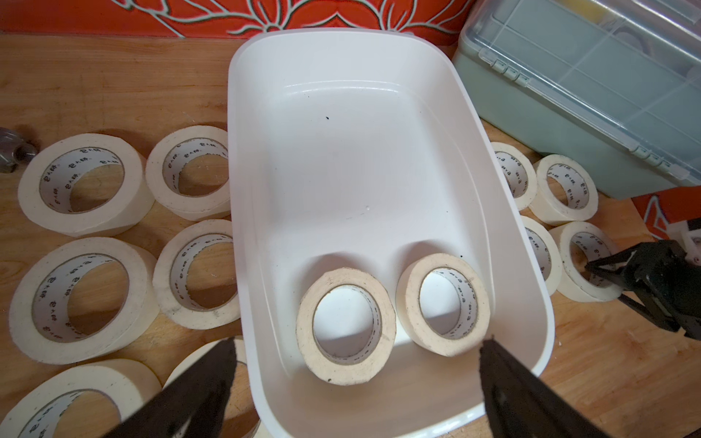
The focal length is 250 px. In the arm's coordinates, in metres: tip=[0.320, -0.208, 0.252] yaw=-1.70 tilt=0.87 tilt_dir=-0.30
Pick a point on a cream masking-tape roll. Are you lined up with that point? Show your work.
Cream masking-tape roll: pixel (122, 379)
Where the gripper would land if it went straight down: (318, 329)
Offset right in the image ~ -0.183 m
Offset up in the image ~ -0.038 m
Image right, in the arm's axes = (cos(yaw), sin(yaw)) = (cos(-1.70), sin(-1.70)) = (-0.129, -0.992)
Image up, in the arm's axes = (-sin(yaw), cos(yaw)) = (0.992, -0.129)
Move = offset right * image right + offset up * image up = -0.183 * (-0.129, -0.992) + (-0.038) * (0.992, -0.129) = (-0.014, 0.186) m
New position = tip + move = (0.320, -0.208) + (-0.014, 0.186) = (0.306, -0.022) m
Length of the move = sqrt((-0.014)**2 + 0.186**2) = 0.187 m
Lined up (within 0.02 m)? 0.187 >= 0.02, so no
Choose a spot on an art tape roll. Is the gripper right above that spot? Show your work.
Art tape roll: pixel (79, 154)
Where the gripper would land if it went straight down: (318, 329)
Offset right in the image ~ -0.299 m
Offset up in the image ~ 0.185 m
Image right, in the arm's axes = (cos(yaw), sin(yaw)) = (cos(-1.70), sin(-1.70)) = (-0.129, -0.992)
Image up, in the arm's axes = (-sin(yaw), cos(yaw)) = (0.992, -0.129)
Move = offset right * image right + offset up * image up = -0.299 * (-0.129, -0.992) + 0.185 * (0.992, -0.129) = (0.222, 0.273) m
New position = tip + move = (0.320, -0.208) + (0.222, 0.273) = (0.542, 0.065) m
Length of the move = sqrt(0.222**2 + 0.273**2) = 0.352 m
Lined up (within 0.02 m)? 0.352 >= 0.02, so no
